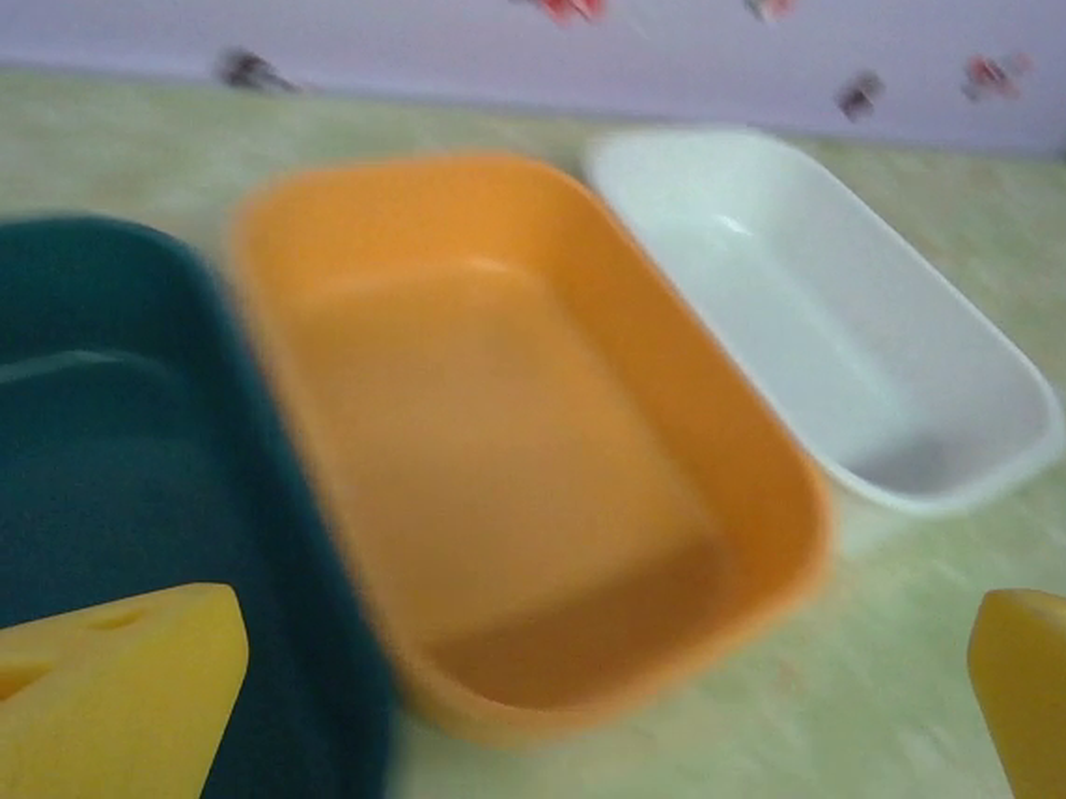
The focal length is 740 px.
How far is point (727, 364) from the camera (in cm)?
29.3
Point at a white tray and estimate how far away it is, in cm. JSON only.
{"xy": [885, 370], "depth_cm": 41.1}
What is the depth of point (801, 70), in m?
0.598
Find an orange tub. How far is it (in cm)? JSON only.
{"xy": [570, 508], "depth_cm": 30.3}
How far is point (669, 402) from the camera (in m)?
0.324
